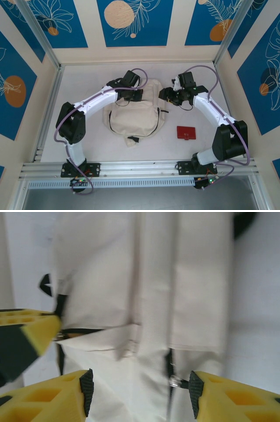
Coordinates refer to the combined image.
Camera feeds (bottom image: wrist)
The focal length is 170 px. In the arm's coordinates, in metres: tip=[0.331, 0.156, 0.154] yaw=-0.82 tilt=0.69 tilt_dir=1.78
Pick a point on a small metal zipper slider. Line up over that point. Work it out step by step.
Small metal zipper slider: pixel (175, 381)
Spot straight below the gripper: (193, 343)
Error right in the image ≈ -0.011 m
Error up in the image ≈ -0.037 m
Image right, in the arm's axes = (cos(yaw), sin(yaw)) = (cos(-0.82), sin(-0.82)) = (0.682, -0.731)
Image up, in the arm's axes = (-sin(yaw), cos(yaw)) = (0.731, 0.682)
Move = error right × image right + error up × image up = -0.011 × (0.682, -0.731) + (-0.037) × (0.731, 0.682) = (-0.035, -0.017) m
Goal = tip + move = (0.331, 0.156) + (-0.035, -0.017) = (0.296, 0.139) m
Length of the move = √((-0.035)² + (-0.017)²) = 0.039 m
Lined up to begin with (within 0.02 m)? 0.039 ≥ 0.02, so no
